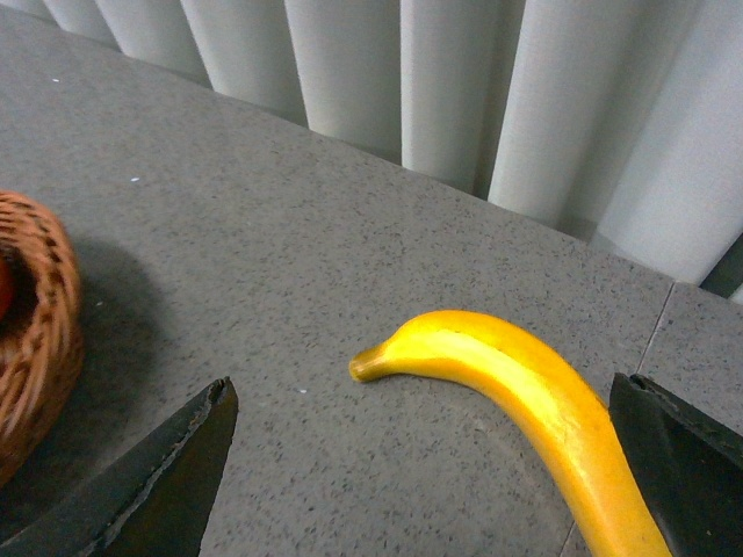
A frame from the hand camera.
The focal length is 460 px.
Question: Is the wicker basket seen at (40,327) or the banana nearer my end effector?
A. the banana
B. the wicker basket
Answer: A

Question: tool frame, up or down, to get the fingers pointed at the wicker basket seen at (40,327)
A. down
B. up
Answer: A

